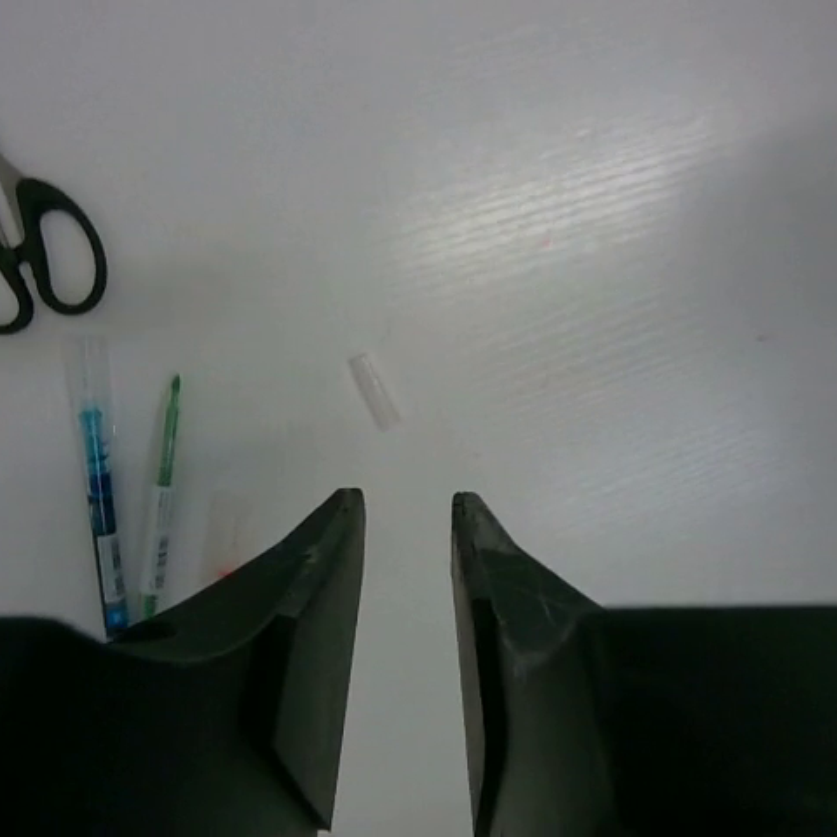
Would shifting the gripper to the right, as the camera sees it, shrink its sideways misalignment with the blue pen at (88, 358)? Format: JSON
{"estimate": "no"}
With y measured downward from the top of the image, whose center has the lower y number, the blue pen at (88, 358) or the thin green pen at (157, 536)? Format: JSON
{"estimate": "the blue pen"}
Discarding the one that sits higher in the picture, which of the blue pen at (88, 358) or the thin green pen at (157, 536) is kept? Format: JSON
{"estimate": "the thin green pen"}
